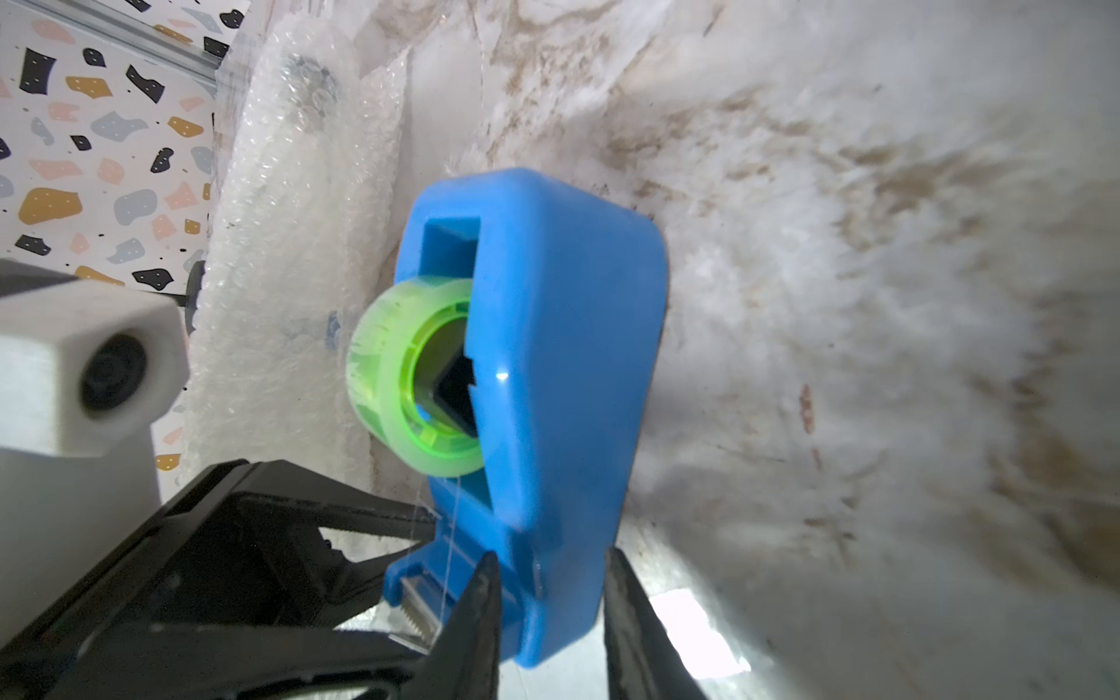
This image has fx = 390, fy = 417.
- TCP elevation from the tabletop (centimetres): 2.5
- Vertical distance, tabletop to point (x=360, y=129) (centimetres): 1.5
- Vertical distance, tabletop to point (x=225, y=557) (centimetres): 7.1
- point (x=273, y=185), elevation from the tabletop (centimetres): 4.9
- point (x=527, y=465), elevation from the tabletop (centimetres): 4.4
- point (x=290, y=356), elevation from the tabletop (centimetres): 3.7
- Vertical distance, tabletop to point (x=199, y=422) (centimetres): 6.8
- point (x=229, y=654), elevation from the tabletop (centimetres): 7.7
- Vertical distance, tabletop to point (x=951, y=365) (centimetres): 0.0
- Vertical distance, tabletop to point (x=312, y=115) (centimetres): 3.5
